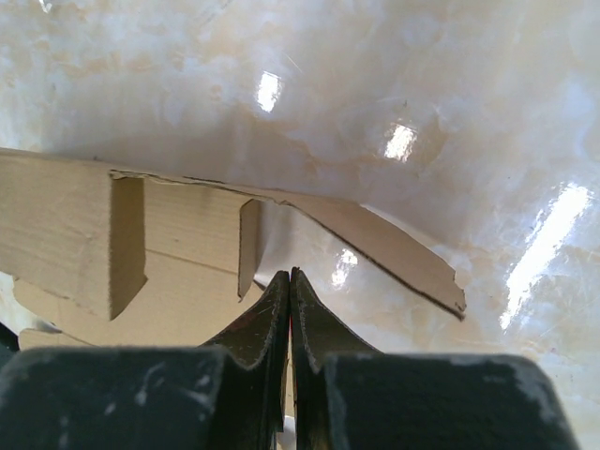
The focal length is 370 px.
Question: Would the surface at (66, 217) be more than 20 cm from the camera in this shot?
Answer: nope

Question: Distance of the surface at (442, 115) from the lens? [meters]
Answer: About 0.149 m.

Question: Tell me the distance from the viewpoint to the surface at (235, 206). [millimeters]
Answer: Somewhere near 199 mm.

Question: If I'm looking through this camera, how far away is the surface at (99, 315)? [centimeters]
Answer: 12.3 cm.

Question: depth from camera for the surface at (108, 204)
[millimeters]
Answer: Somewhere near 112 mm.

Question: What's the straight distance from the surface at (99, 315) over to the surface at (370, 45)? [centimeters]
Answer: It comes to 14.7 cm.

